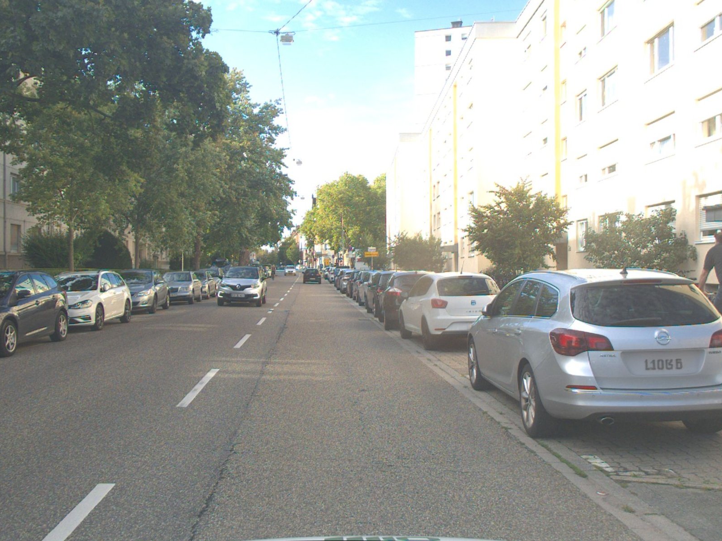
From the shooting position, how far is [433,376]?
10493 millimetres

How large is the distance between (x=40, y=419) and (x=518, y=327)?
4.85 meters

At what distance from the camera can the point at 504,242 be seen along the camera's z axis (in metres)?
31.5

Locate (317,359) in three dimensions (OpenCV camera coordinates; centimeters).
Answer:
(-75, 144, 1242)

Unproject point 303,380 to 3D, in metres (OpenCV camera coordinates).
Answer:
(-0.78, 1.43, 9.97)

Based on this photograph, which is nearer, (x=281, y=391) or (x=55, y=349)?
(x=281, y=391)

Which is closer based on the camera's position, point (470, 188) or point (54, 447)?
point (54, 447)

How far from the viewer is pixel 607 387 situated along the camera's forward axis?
5.87 meters

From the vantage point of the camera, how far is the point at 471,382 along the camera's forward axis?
10047mm

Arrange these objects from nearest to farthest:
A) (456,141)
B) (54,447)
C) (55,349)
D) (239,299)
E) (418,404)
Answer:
(54,447) < (418,404) < (55,349) < (239,299) < (456,141)

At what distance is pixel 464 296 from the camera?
13814 mm

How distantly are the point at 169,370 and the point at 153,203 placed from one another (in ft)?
110

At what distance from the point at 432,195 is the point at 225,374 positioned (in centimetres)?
6231

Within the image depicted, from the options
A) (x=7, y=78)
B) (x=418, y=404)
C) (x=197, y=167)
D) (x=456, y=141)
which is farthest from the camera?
(x=456, y=141)

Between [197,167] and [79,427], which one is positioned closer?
[79,427]

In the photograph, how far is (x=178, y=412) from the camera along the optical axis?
764cm

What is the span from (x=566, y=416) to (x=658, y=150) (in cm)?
2122

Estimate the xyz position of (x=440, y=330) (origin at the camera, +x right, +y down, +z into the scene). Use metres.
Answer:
(1.50, 1.09, 13.83)

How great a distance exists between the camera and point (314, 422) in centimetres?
739

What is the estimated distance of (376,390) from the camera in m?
9.31

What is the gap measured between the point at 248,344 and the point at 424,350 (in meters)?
3.57

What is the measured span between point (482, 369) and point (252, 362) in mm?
4251

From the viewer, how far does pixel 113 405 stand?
26.3ft
